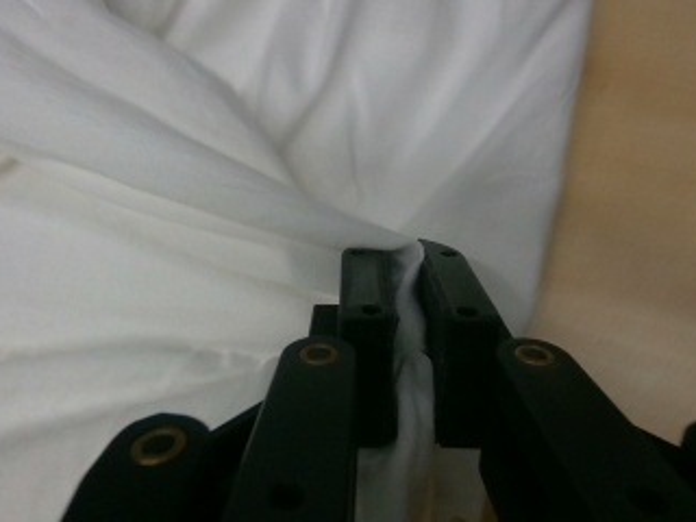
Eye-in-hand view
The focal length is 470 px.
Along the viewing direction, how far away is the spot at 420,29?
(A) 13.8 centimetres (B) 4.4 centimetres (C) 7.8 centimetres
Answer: A
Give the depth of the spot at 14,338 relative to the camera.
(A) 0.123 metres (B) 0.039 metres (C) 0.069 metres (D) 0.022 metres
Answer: A
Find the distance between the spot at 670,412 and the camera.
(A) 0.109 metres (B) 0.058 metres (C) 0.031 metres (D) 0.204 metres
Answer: A
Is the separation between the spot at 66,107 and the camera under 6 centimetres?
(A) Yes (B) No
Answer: B
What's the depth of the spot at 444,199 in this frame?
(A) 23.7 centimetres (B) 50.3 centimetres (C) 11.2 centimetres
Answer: C
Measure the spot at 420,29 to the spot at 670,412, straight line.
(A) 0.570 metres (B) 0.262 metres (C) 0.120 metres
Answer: C
